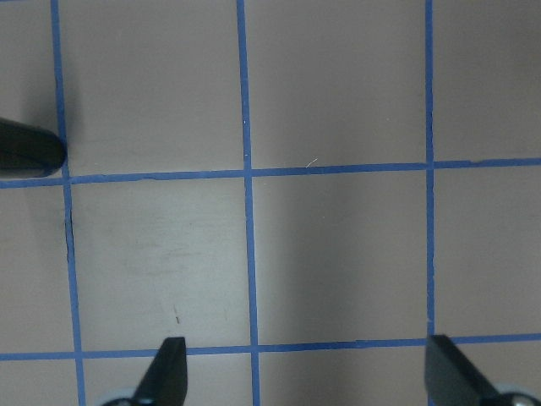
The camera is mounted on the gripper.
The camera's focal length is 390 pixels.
In the real scene, the point at x=226, y=167 and the point at x=83, y=154 are separated by 18.9 cm, point to point.
The point at x=365, y=343 appears at a camera distance of 53.0 cm.
The Euclidean distance from the point at x=261, y=169 to the point at x=446, y=313 measures 31.6 cm.
Measured point to point, the point at x=51, y=226 and the point at x=365, y=343 are 45.0 cm apart.
Relative to the camera, the point at x=73, y=373 sits at a depth of 53.1 cm.
